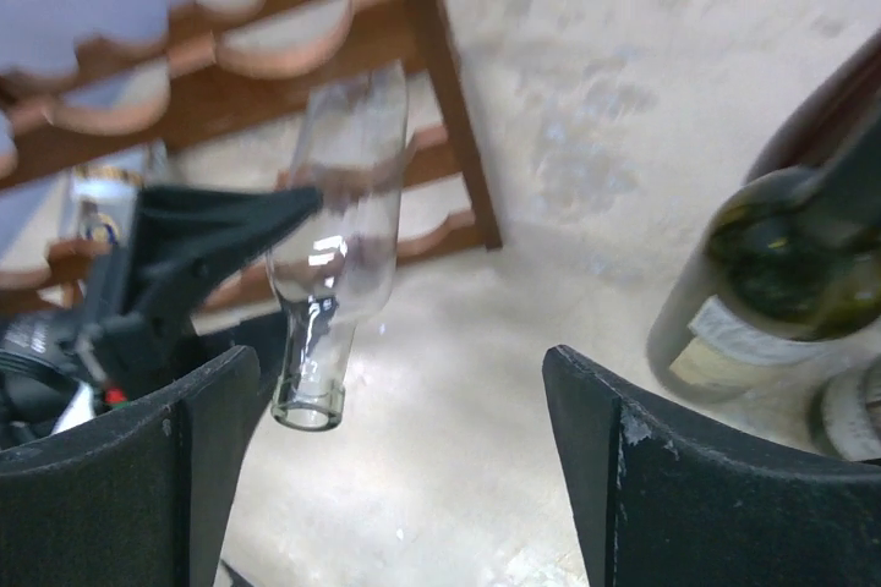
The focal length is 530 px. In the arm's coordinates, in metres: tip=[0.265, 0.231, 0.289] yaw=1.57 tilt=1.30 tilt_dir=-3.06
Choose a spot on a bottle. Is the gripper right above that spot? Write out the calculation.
Bottle: at (798, 268)
Spot straight below the gripper: (510, 458)
Error right in the picture ≈ 0.135 m
Error up in the picture ≈ 0.045 m
Picture right, in the arm's axes = (cos(yaw), sin(yaw)) = (cos(1.57), sin(1.57)) = (0.001, 1.000)
Picture up, in the arm's axes = (-sin(yaw), cos(yaw)) = (-1.000, 0.001)
Move = error right · picture right + error up · picture up = 0.135 · (0.001, 1.000) + 0.045 · (-1.000, 0.001) = (-0.045, 0.135) m
Goal = tip + move = (0.265, 0.231) + (-0.045, 0.135) = (0.220, 0.366) m
Length of the move = √((-0.045)² + 0.135²) = 0.142 m
Lined up (within 0.02 m)? 0.142 ≥ 0.02, so no
